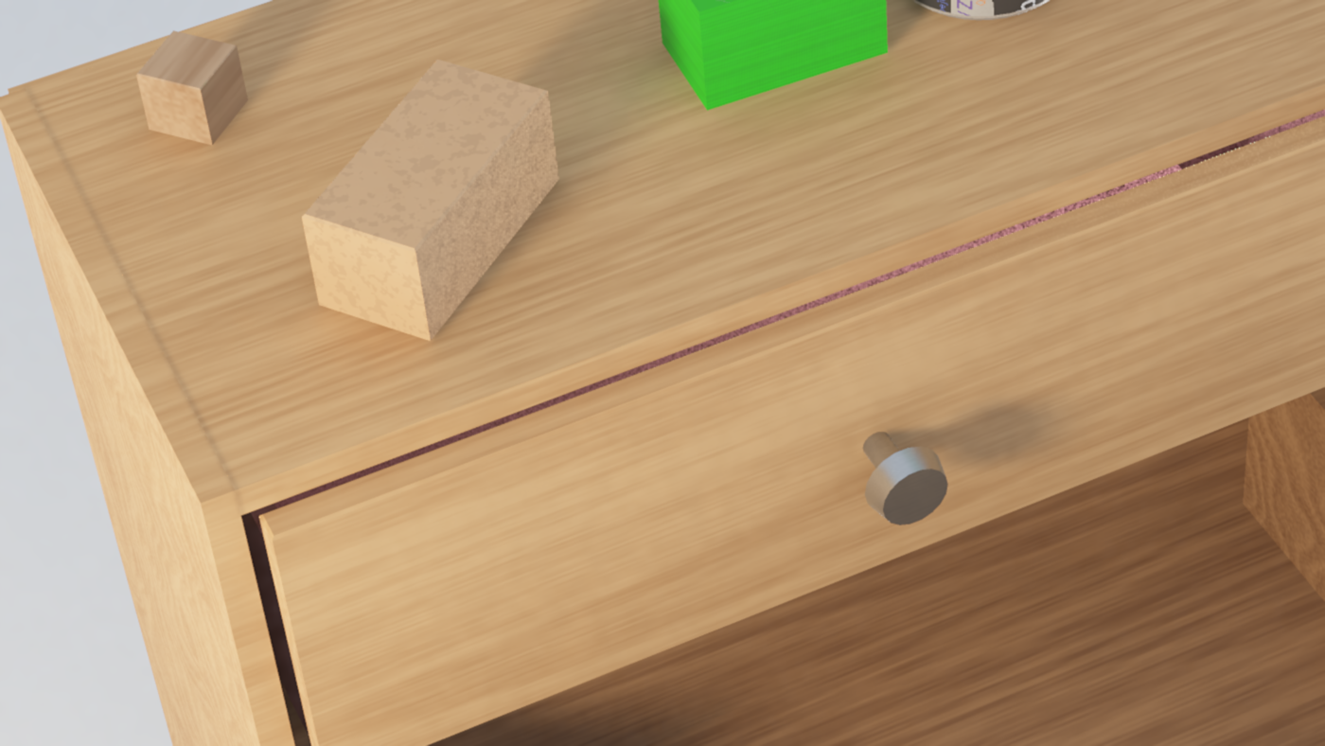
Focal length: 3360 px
distance from camera to the cube at (192,87)? Measure in cm. Digits only. 111.9
Do you think the box at (432,199) or point (1290,737) is closer to the camera? box at (432,199)
Work out how far the box at (432,199) is from the cube at (192,87). Measure in cm. Digits only. 11.8
What's the distance from my viewpoint to point (86,206)? Measure in cm. Digits only. 111.7
depth of point (702,120)
Measure in cm. Digits only. 112.6
